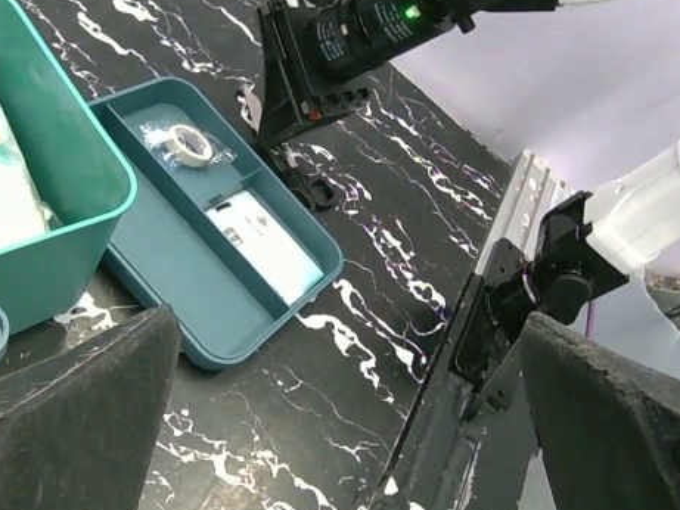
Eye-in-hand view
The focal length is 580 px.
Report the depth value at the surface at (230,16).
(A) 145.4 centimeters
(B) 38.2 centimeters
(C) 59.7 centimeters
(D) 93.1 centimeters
(C)
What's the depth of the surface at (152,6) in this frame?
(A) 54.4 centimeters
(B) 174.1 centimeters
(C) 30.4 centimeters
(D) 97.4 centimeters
(A)
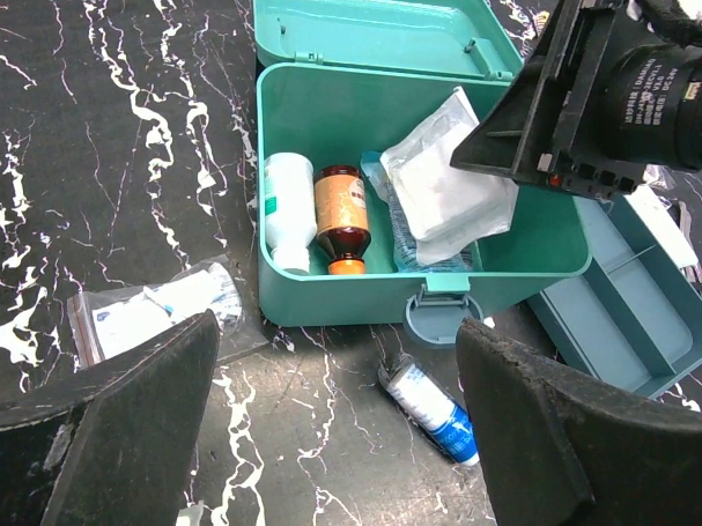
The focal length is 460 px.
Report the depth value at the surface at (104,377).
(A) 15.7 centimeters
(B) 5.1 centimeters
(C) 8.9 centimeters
(C)
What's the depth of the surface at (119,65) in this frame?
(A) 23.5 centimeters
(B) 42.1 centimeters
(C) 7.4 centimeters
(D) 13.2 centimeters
(B)
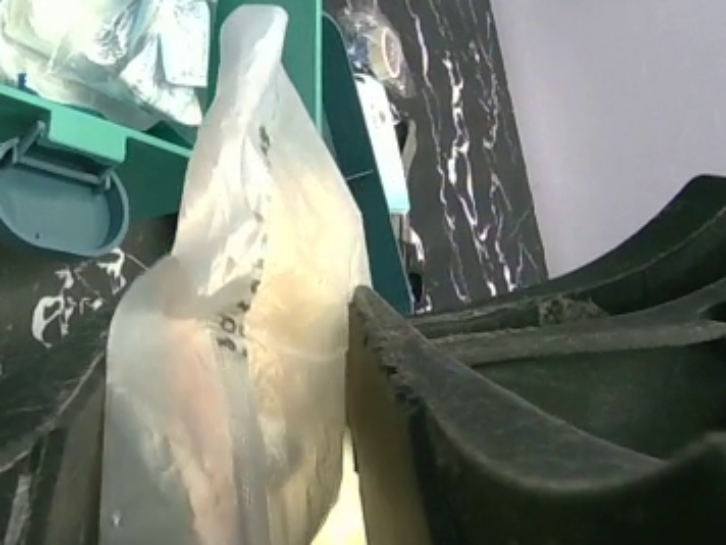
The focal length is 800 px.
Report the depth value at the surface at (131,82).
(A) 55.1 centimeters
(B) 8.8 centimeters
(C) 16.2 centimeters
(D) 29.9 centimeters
(D)
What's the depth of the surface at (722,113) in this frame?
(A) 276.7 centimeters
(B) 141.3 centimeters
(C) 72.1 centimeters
(C)
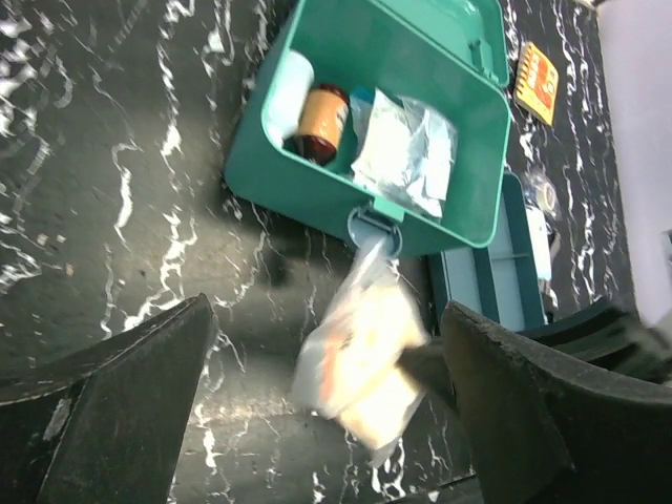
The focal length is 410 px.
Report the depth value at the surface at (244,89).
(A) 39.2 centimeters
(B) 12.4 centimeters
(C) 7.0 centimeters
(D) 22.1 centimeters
(A)
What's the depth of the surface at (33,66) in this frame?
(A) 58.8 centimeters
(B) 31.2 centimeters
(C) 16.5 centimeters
(B)
